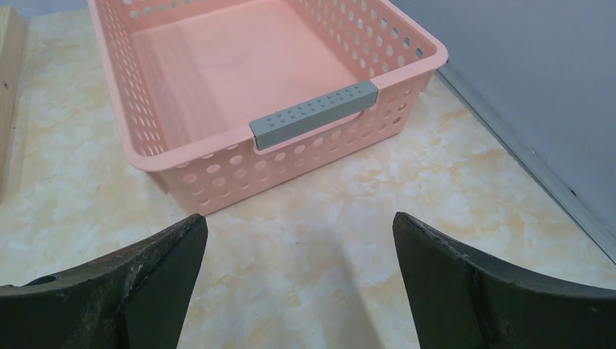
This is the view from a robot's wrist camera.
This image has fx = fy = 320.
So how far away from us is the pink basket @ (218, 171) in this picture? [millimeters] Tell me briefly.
The distance from the camera to the pink basket @ (218, 171) is 191 millimeters.

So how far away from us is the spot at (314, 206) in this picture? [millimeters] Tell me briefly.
The distance from the camera to the spot at (314, 206) is 239 millimeters.

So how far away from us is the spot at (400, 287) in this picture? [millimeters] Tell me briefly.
The distance from the camera to the spot at (400, 287) is 205 millimeters.

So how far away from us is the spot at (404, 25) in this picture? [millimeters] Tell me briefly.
The distance from the camera to the spot at (404, 25) is 231 millimeters.

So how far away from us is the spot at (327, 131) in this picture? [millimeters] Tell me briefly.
The distance from the camera to the spot at (327, 131) is 210 millimeters.

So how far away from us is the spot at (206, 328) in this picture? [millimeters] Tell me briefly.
The distance from the camera to the spot at (206, 328) is 192 millimeters.

